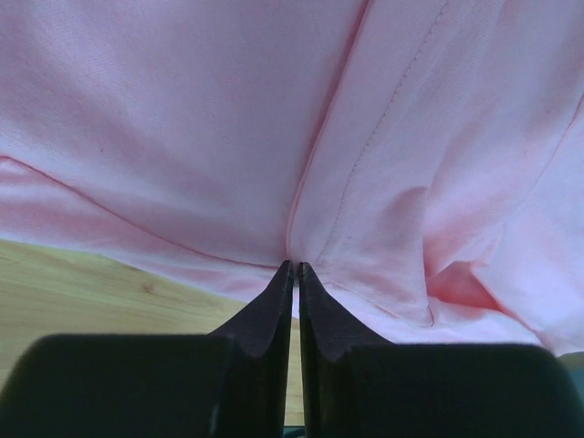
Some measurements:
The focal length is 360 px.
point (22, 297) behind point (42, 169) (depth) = 2.2 inches
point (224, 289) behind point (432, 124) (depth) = 2.3 inches
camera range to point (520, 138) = 5.1 inches
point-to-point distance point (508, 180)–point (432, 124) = 2.1 inches
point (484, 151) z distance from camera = 5.2 inches
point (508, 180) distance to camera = 5.7 inches
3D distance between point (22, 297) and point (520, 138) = 8.7 inches
